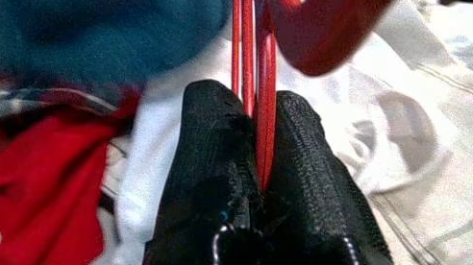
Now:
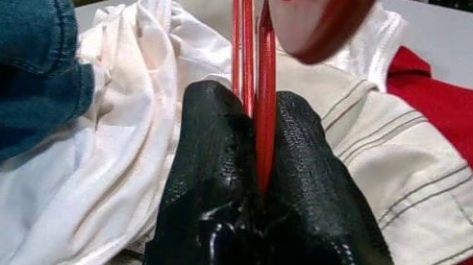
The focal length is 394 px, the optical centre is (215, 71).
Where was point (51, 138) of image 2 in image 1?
hidden
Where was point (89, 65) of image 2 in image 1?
hidden
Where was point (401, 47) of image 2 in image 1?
out of view
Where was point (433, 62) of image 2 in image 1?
out of view
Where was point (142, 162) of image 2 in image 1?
hidden
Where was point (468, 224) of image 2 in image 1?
out of view
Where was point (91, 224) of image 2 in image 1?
hidden
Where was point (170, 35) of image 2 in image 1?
hidden
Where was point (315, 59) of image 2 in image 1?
on the gripper
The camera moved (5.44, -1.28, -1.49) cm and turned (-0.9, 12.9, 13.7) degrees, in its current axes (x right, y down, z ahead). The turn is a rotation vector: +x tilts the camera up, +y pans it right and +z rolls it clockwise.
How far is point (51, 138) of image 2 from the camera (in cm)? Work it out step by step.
Same point in image 1: hidden, so can't triangulate
Estimated depth ≈ 24.5 cm
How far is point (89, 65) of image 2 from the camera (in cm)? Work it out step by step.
Same point in image 1: hidden, so can't triangulate
Estimated depth ≈ 23.8 cm
